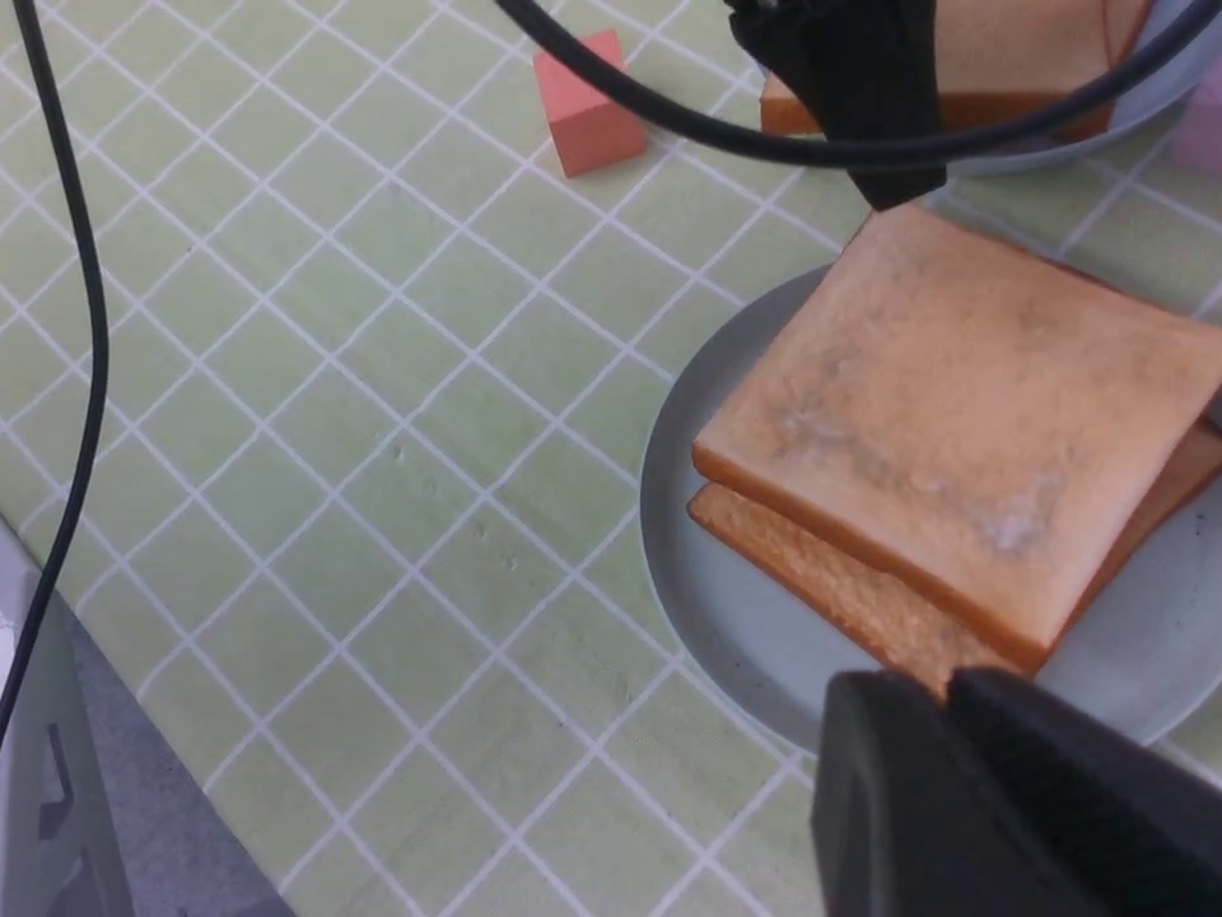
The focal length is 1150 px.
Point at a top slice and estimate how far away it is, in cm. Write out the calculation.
Position in the image: (960, 412)
Endpoints: (805, 305), (1136, 505)
Size in pixels = √((1136 - 805)² + (505 - 305)²) = 387 px
Real size ≈ 11.4 cm
Depth = focal length × real size / size in pixels = 1150 × 11.4 / 387 = 33.9 cm
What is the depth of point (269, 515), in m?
0.46
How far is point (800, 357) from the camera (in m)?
0.37
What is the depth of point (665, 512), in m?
0.40
